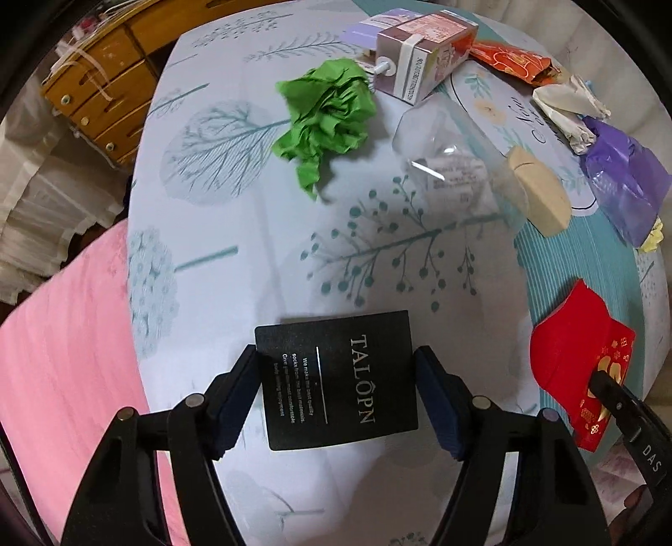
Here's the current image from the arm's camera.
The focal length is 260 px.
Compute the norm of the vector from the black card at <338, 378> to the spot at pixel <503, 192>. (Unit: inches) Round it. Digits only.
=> 6
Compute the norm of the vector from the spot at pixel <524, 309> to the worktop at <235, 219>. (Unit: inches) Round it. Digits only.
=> 7
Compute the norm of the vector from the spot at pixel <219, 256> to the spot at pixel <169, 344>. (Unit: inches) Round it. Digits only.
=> 2
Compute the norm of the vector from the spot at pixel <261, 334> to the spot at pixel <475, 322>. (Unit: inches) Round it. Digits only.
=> 4
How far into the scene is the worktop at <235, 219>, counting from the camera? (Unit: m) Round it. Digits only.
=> 0.13
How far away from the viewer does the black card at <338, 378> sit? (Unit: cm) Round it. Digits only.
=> 11
